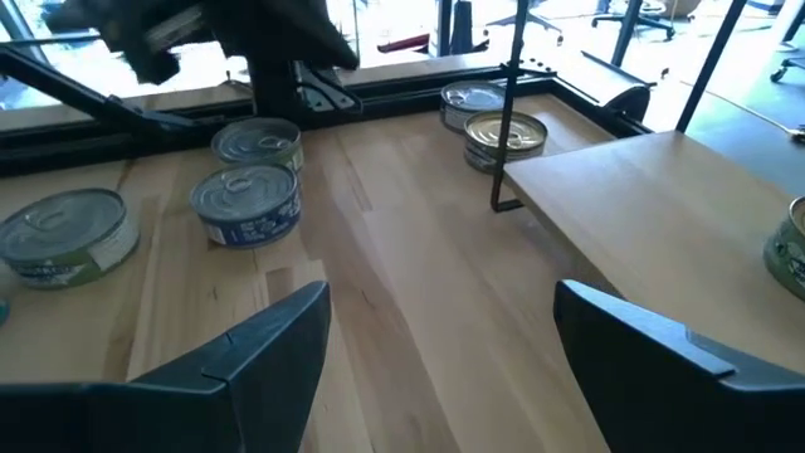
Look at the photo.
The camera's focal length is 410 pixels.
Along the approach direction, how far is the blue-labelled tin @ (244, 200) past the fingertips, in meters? 0.224m
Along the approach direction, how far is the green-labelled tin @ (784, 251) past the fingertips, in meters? 0.129m
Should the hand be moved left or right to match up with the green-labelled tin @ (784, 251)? Right
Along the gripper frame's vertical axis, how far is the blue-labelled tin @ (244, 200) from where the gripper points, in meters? Down by 0.041m
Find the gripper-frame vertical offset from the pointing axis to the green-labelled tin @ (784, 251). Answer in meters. Down by 0.044m
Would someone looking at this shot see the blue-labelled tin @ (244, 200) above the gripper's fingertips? Yes
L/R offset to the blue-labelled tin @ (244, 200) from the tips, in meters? Left by 0.147m
